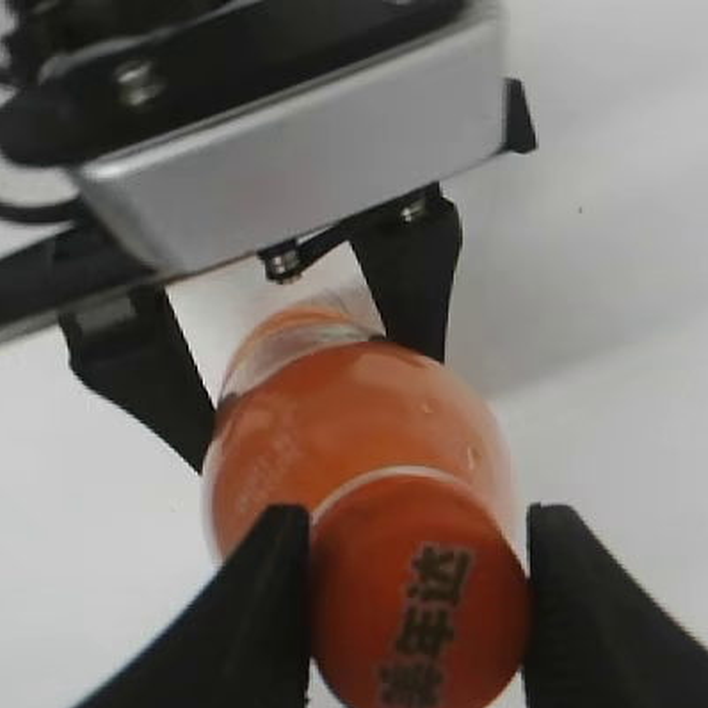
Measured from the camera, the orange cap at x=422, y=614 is eleven centimetres away.
